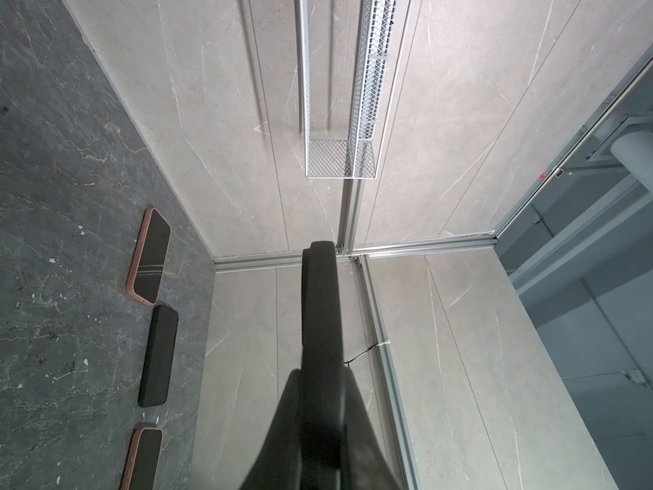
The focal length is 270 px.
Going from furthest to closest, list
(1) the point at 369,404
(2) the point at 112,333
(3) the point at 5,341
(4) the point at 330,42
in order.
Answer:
(1) the point at 369,404 > (4) the point at 330,42 > (2) the point at 112,333 > (3) the point at 5,341

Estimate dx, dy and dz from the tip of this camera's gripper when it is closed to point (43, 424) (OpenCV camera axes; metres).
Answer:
(-0.280, 0.120, 0.177)

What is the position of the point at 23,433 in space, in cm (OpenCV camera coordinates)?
(-28.0, 16.3, 25.5)

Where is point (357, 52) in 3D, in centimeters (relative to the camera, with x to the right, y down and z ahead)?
(5.0, -29.7, 44.2)

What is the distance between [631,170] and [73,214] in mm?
2269

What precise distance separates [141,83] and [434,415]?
2.973ft

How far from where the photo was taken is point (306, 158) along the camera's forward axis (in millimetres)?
445

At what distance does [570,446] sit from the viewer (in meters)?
0.682

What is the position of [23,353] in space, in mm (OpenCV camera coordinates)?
(-285, 96, 256)

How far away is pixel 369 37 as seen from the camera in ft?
1.289

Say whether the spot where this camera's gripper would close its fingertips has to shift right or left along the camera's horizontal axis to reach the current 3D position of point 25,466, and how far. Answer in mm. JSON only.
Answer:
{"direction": "left", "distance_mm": 276}

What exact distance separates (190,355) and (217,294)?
25.4cm

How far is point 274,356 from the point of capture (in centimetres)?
77.9

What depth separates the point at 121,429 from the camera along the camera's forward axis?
0.385m

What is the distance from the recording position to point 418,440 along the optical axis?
681 mm

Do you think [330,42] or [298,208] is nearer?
[330,42]

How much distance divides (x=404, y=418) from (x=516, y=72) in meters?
0.731

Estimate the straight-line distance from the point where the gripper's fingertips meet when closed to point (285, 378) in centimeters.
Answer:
72.3

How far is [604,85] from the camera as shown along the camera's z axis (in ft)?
1.781

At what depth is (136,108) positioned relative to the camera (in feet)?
1.504

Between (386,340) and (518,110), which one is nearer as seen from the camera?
(518,110)

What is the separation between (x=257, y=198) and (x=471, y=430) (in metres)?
0.753

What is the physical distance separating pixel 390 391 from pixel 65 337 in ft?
2.173

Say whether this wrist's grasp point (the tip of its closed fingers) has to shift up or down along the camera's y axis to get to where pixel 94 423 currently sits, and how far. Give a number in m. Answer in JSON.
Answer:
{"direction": "down", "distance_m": 0.157}

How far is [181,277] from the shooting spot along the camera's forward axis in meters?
0.601

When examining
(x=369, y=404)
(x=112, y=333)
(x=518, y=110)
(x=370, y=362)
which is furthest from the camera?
(x=370, y=362)

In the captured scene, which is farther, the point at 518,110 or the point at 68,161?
the point at 518,110
